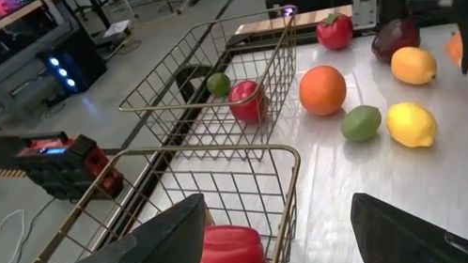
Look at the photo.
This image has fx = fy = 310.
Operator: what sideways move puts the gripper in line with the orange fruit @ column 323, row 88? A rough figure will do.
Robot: Just about 97 mm to the right.
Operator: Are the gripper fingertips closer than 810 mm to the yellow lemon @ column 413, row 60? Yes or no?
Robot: Yes
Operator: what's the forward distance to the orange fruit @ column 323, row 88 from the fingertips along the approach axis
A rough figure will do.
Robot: 357 mm forward.
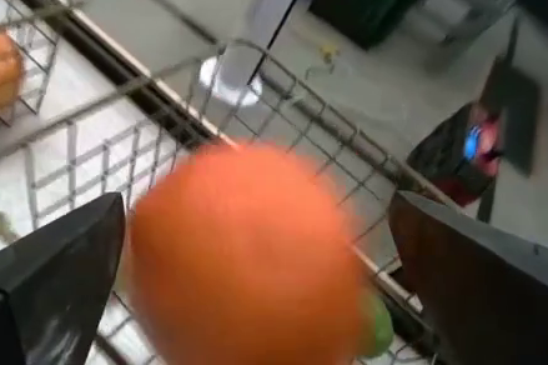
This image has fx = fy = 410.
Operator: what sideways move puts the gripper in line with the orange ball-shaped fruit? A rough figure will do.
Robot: Just about 5 mm to the left.
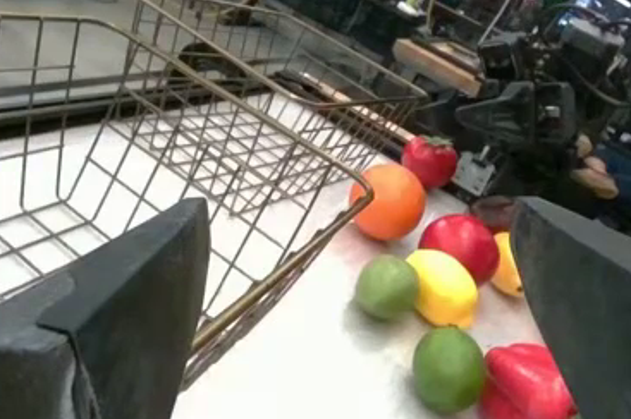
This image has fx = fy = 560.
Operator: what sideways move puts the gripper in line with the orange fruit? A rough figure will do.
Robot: Just about 63 mm to the right.
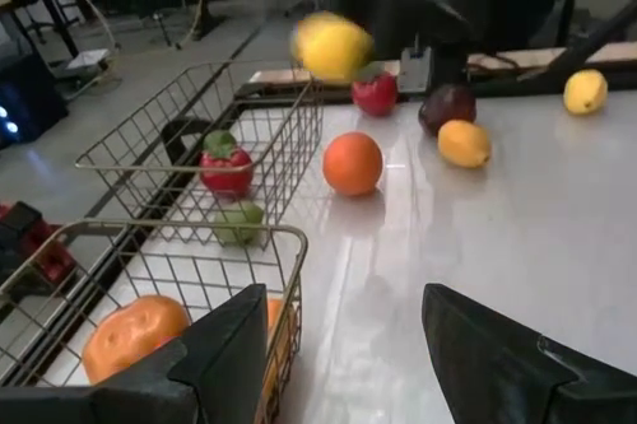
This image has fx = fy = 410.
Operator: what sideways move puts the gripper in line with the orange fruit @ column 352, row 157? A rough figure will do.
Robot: Just about 40 mm to the right.
